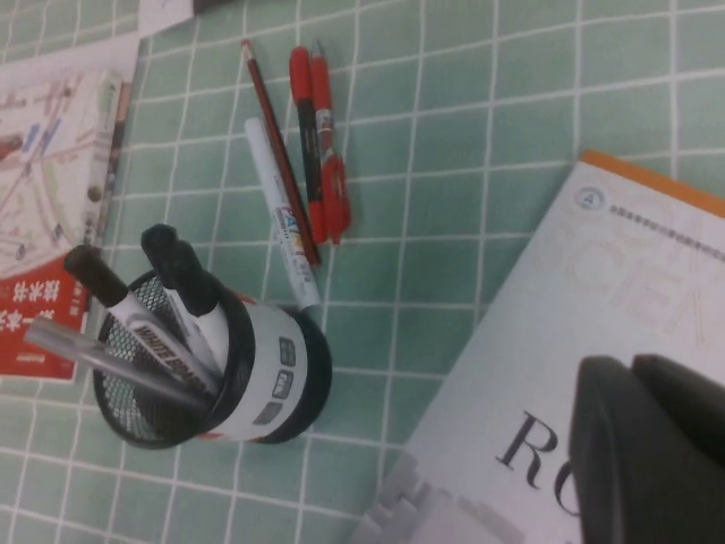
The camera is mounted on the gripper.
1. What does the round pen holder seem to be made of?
Metal mesh
2. Check if the spot at pixel (143, 144) is closer to camera than the spot at pixel (469, 291). Write 1 for yes and 0 for no.
0
3. distance from camera to the spot at pixel (324, 528)?
Approx. 384 millimetres.
4. How far off is the white marker at (278, 209) from whoever took this picture?
Approx. 440 millimetres.
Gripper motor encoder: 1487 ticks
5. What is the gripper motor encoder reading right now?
The gripper motor encoder reads 1487 ticks.
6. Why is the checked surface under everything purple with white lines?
It's green, not purple.
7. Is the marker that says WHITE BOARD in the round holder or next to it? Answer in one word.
In
